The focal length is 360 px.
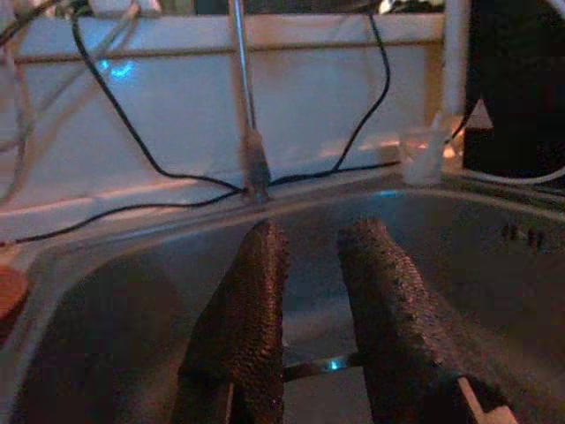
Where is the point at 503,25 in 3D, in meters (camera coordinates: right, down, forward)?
(0.267, -0.227, 0.424)

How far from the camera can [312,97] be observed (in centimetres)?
51.7

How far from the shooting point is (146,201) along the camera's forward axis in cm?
46.2

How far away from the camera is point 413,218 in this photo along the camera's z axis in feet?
1.57

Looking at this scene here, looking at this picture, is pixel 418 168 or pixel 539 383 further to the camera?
pixel 418 168

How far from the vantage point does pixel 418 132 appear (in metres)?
0.49

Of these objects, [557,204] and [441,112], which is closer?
[557,204]

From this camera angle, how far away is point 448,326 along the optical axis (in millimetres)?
61

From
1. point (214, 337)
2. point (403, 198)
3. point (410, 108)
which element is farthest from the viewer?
point (410, 108)

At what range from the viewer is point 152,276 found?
1.277 ft

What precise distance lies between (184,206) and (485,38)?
443 millimetres

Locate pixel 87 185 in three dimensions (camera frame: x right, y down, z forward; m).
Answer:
(-0.240, -0.034, 0.439)

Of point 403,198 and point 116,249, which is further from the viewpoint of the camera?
point 403,198

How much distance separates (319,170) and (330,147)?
4.2 cm

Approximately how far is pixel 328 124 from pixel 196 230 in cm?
26.4

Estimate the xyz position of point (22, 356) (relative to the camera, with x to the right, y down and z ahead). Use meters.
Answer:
(-0.163, 0.090, 0.224)

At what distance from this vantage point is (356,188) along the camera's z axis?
0.50 m

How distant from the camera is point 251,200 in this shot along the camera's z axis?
1.554ft

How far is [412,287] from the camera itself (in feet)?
0.22

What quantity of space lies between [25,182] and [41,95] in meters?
0.10

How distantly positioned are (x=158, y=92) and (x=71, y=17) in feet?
0.36

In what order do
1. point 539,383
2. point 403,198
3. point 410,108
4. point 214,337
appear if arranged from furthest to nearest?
point 410,108
point 403,198
point 539,383
point 214,337

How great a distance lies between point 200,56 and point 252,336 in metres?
0.44
